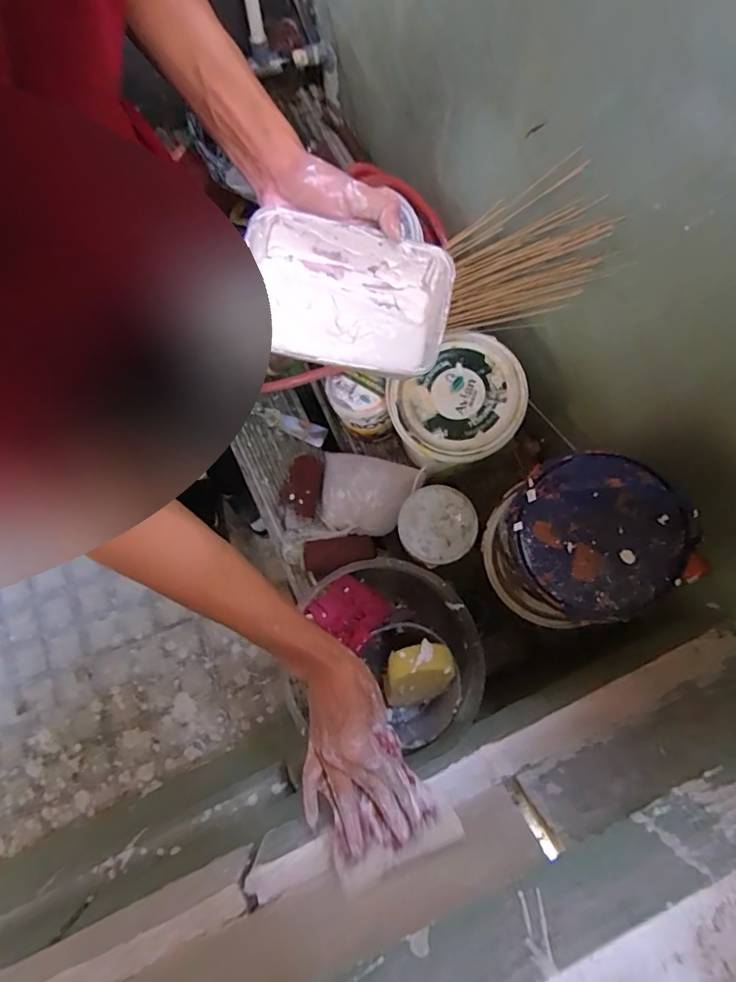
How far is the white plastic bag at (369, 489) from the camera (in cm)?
79.2
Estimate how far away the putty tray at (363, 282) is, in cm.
41.1
